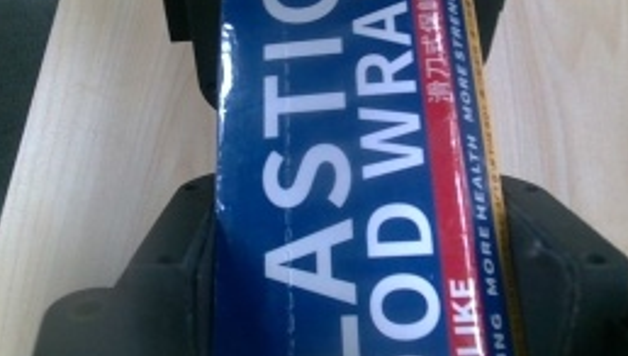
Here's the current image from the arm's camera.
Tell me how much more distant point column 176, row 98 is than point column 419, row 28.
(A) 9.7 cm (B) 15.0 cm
B
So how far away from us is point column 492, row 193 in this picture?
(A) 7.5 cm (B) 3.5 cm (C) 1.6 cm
A
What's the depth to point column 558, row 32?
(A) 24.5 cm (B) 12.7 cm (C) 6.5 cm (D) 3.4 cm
A
